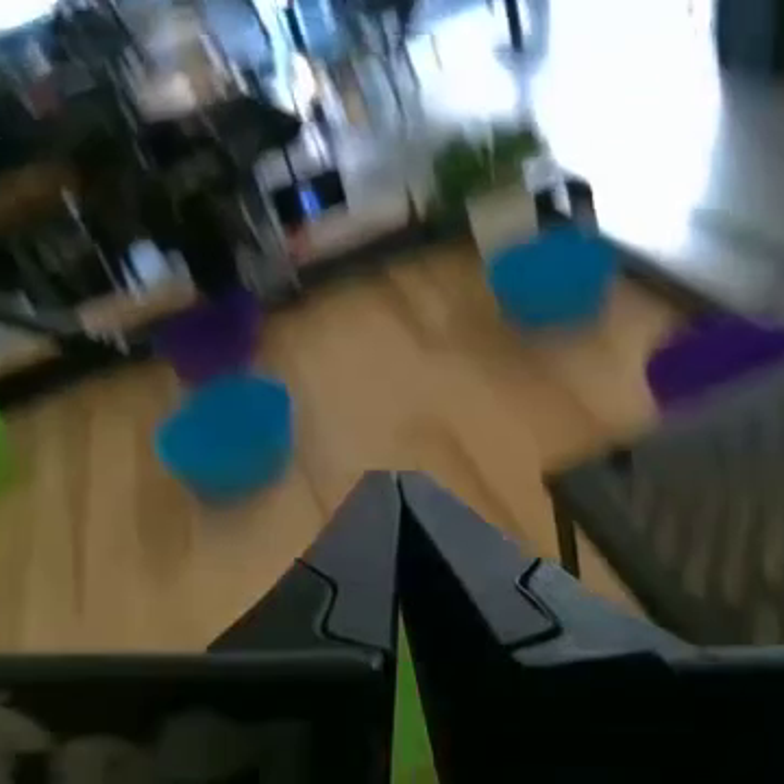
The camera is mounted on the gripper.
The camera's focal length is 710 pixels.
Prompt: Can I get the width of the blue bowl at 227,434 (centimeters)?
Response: 11.2 cm or so.

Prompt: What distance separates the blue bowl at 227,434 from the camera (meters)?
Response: Maybe 0.602 m.

